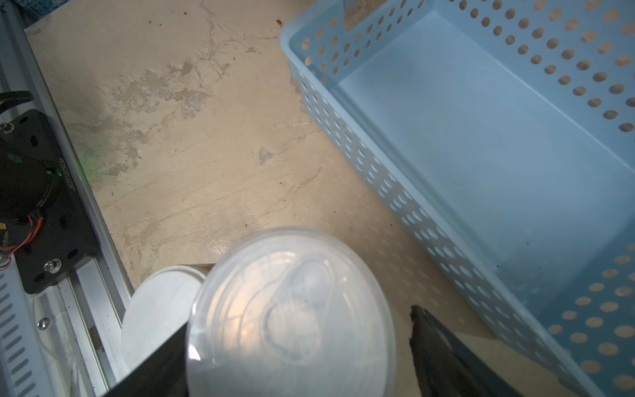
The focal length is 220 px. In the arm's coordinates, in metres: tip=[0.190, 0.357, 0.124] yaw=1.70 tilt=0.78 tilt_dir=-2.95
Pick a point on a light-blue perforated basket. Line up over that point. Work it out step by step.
Light-blue perforated basket: at (473, 101)
Going straight down, the gripper lands at: (315, 323)
Gap right in the image ≈ 0.160 m
Gap up in the image ≈ 0.182 m
Image right, in the arm's axes = (cos(yaw), sin(yaw)) = (cos(1.70), sin(1.70)) = (-0.129, 0.992)
Image up, in the arm's axes = (-sin(yaw), cos(yaw)) = (-0.992, -0.129)
Move = gap right * image right + gap up * image up = 0.160 * (-0.129, 0.992) + 0.182 * (-0.992, -0.129) = (-0.201, 0.135) m
Goal = tip + move = (0.190, 0.357) + (-0.201, 0.135) = (-0.011, 0.492) m
Distance to move = sqrt((-0.201)^2 + 0.135^2) = 0.242 m
Lined up before the move (within 0.02 m)? 0.242 >= 0.02, so no
